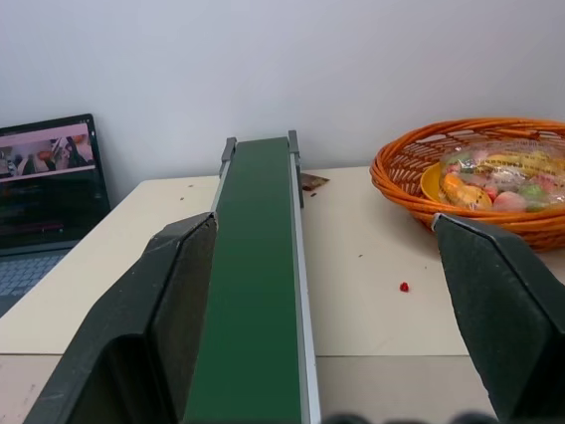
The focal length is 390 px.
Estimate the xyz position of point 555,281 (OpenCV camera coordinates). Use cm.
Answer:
(4.8, 1.2, 6.7)

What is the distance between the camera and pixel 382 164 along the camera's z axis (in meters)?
0.48

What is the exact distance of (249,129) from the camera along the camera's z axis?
0.64 metres

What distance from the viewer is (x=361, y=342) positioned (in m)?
0.32

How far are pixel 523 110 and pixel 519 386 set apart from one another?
0.61 metres

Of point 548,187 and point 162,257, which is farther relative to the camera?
point 548,187

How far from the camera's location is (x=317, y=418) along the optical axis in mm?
195

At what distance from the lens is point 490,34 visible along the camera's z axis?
52.8 cm

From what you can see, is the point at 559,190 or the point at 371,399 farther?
the point at 559,190

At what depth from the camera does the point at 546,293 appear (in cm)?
6.5

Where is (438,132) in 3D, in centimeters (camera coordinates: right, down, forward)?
(21.8, -11.1, 53.8)

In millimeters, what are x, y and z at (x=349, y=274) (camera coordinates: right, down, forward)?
(68, 63, 395)

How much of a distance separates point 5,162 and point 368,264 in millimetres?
662

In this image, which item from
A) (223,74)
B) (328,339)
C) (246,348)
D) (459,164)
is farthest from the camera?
(223,74)

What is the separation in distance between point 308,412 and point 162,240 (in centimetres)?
15.6

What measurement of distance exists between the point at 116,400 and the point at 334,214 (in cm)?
45.1

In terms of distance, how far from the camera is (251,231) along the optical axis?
14.35 inches

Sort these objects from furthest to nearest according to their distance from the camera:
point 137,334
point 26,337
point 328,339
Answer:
1. point 26,337
2. point 328,339
3. point 137,334

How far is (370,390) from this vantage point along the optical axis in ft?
0.90

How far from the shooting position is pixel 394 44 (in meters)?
0.55

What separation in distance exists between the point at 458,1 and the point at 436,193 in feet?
0.94

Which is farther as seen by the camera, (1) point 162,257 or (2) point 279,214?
(2) point 279,214

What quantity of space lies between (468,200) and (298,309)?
242 mm
